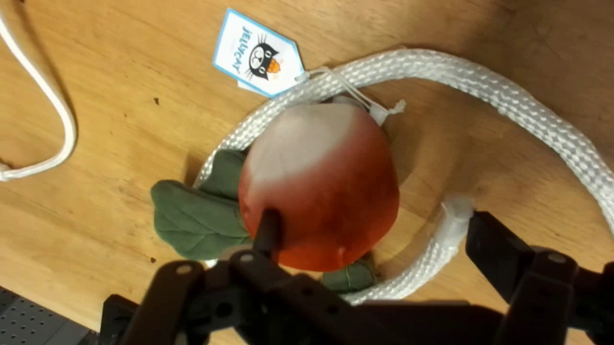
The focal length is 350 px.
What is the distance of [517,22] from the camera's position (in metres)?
0.156

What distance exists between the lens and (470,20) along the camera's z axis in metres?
0.160

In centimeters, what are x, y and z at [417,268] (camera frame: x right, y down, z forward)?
(6.8, 5.9, 22.0)

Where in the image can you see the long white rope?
(407, 64)

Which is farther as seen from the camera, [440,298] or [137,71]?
[440,298]

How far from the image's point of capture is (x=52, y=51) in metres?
0.219

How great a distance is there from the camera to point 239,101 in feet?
0.675

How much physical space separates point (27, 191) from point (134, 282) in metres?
0.115

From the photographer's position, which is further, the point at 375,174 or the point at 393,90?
the point at 393,90

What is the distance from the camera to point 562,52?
6.19 inches

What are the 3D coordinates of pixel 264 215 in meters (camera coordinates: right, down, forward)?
(-0.019, 0.018, 0.149)

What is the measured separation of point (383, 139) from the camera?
6.81 inches

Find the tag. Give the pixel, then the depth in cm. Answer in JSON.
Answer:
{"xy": [257, 52], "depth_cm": 18.9}

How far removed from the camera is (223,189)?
0.212 m

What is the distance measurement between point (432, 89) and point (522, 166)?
64 millimetres

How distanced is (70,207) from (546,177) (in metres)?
0.335

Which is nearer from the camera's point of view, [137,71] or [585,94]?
[585,94]

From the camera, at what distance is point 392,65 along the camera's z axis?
171 millimetres

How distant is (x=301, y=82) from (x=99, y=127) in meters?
0.149
